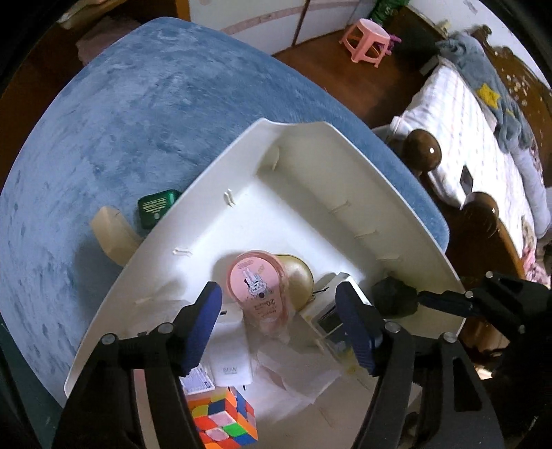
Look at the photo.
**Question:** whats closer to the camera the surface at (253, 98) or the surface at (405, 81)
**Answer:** the surface at (253, 98)

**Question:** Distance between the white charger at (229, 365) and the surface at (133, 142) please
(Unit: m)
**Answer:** 0.229 m

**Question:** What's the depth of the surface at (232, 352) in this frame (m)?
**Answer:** 0.126 m

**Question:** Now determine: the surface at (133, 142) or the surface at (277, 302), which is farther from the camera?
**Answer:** the surface at (133, 142)

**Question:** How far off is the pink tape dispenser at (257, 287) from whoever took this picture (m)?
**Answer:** 0.151 m

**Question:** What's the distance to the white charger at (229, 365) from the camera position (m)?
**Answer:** 0.124 m

